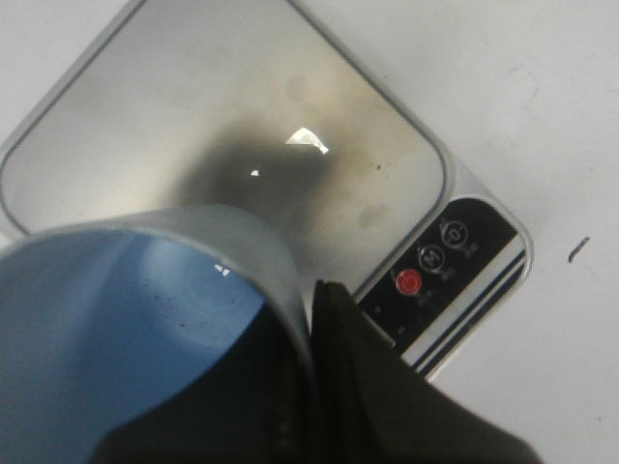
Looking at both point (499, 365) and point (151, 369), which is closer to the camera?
point (151, 369)

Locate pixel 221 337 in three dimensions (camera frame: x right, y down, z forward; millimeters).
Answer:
(-36, 52, 193)

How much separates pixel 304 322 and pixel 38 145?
13.1cm

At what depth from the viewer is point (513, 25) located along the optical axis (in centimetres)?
22.3

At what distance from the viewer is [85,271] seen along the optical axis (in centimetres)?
16.3

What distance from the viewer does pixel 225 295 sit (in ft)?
0.643

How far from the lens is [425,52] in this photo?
0.222m

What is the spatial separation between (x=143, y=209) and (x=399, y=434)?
0.493 ft

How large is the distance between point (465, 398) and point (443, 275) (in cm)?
7.2

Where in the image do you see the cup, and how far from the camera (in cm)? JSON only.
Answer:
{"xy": [107, 301], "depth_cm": 16.7}

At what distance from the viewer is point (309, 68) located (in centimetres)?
18.5

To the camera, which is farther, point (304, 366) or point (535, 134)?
point (535, 134)

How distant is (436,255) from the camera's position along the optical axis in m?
0.210

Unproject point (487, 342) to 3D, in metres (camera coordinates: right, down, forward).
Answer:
(0.088, 0.065, 0.235)

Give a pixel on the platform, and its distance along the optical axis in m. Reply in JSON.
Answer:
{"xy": [243, 116], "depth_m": 0.185}

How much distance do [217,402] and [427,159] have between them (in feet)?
0.476

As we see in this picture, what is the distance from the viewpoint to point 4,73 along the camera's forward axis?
0.703ft

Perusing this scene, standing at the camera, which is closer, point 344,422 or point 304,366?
point 344,422

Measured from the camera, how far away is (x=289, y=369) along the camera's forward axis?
3.22 inches
